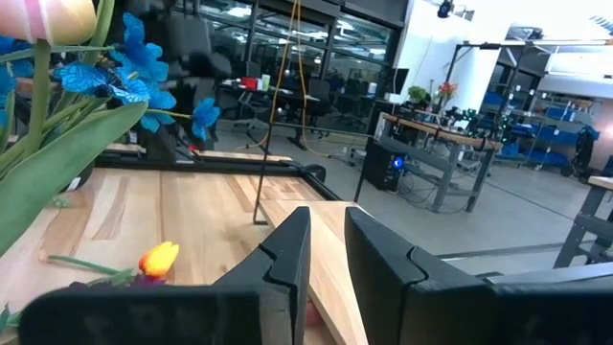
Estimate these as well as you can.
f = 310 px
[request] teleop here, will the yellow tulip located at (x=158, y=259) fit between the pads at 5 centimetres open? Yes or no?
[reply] Yes
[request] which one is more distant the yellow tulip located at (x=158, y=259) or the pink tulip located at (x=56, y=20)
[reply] The yellow tulip
